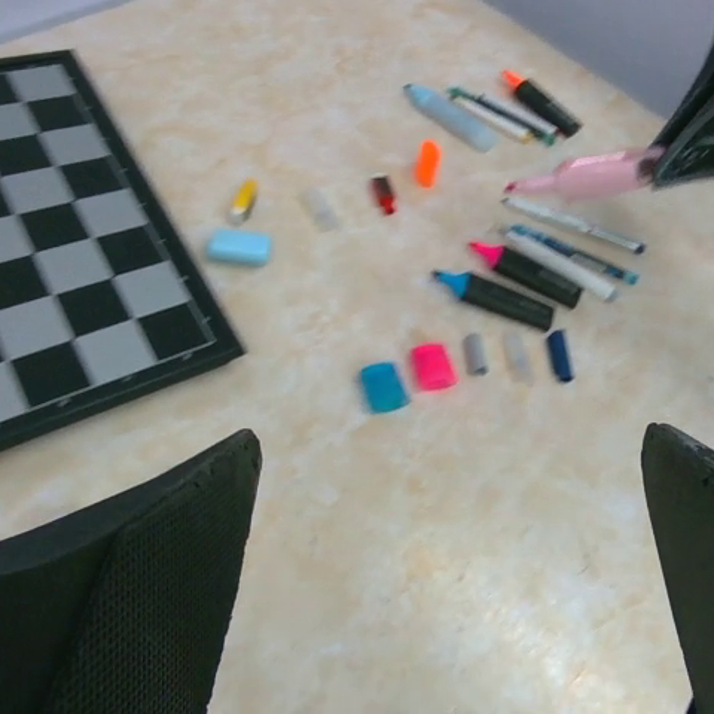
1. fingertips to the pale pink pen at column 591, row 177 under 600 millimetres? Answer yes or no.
Yes
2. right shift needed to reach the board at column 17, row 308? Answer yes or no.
No
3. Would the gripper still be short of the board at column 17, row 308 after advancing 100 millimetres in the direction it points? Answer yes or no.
Yes
